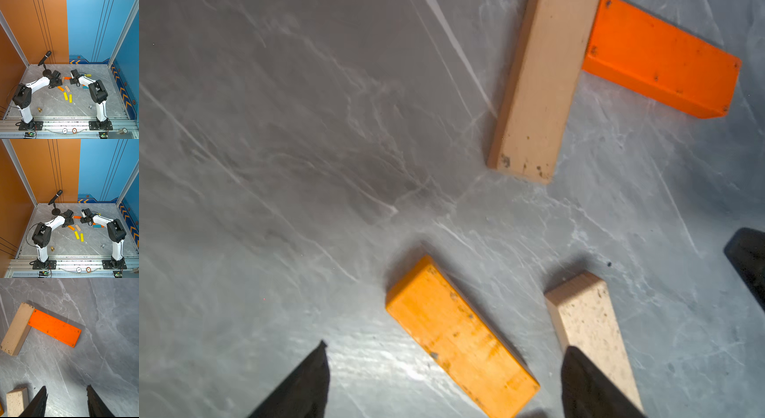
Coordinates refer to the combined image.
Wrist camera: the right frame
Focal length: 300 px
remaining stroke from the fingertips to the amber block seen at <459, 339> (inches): 1.4
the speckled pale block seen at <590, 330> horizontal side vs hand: right
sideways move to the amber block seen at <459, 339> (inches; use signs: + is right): 0.2
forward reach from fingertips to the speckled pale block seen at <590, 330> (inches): 1.8
